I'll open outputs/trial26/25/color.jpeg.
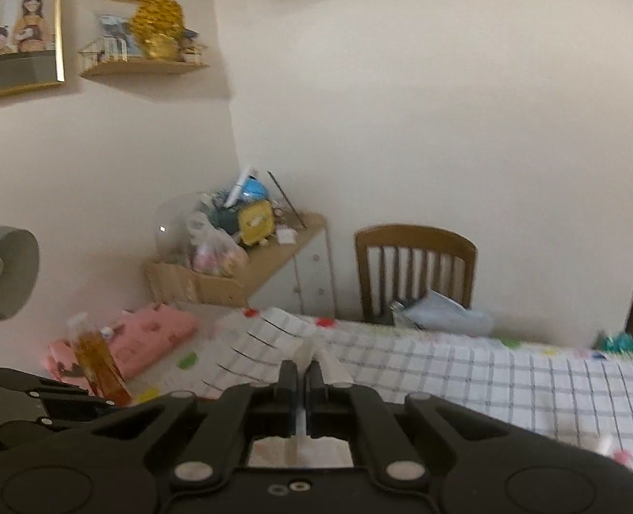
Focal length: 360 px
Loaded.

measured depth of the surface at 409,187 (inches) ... 47.6
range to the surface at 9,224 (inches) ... 22.9
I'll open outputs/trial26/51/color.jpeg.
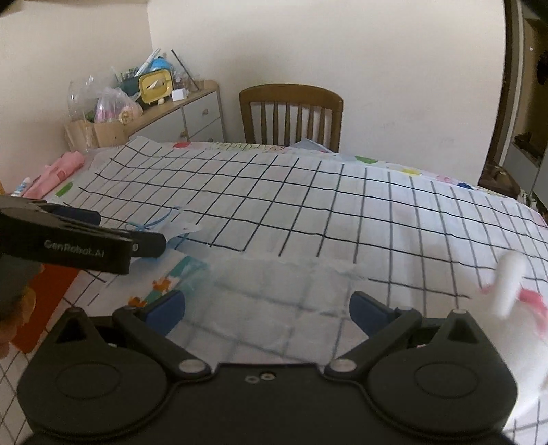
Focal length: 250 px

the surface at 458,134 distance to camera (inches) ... 31.9
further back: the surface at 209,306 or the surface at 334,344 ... surface at 209,306
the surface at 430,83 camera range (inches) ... 28.7
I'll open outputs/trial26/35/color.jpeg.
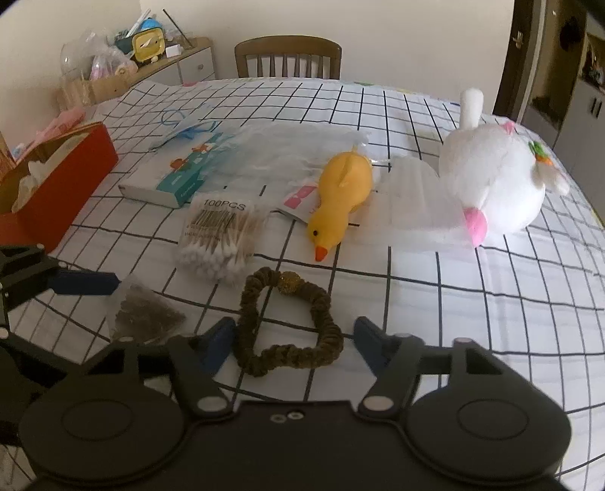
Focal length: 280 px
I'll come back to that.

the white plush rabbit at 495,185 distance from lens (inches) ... 6.7
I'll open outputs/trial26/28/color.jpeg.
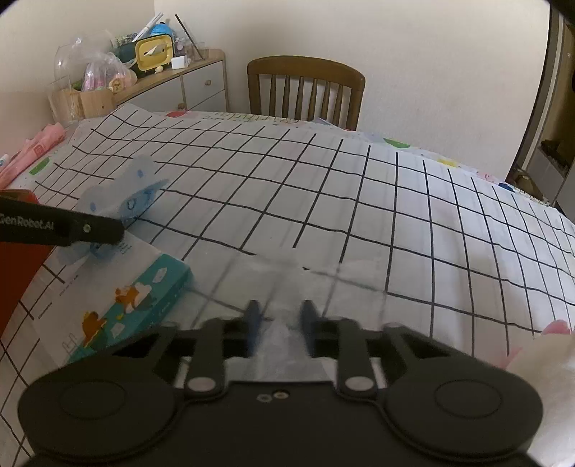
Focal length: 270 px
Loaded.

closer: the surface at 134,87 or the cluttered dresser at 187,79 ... surface at 134,87
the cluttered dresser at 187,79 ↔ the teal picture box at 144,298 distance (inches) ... 32.9
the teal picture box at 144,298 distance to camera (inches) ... 5.8
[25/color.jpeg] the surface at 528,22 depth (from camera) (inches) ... 32.3
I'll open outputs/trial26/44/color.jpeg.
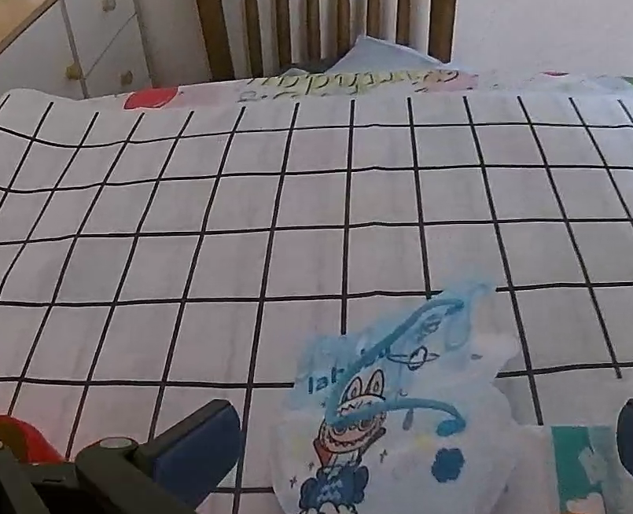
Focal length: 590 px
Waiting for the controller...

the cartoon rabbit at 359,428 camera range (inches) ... 7.5
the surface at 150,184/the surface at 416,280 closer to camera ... surface at 416,280
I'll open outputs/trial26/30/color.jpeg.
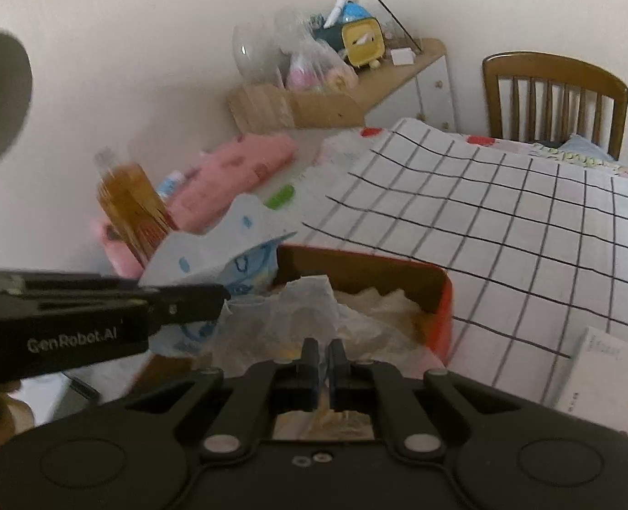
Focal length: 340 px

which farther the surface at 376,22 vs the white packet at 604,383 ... surface at 376,22
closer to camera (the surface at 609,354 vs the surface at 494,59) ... surface at 609,354
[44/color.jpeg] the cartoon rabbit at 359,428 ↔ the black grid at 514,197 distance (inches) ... 6.7
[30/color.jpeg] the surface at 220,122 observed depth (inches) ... 29.2
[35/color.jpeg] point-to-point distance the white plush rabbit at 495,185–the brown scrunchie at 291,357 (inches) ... 7.4
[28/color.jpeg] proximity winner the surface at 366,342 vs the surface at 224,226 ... surface at 366,342
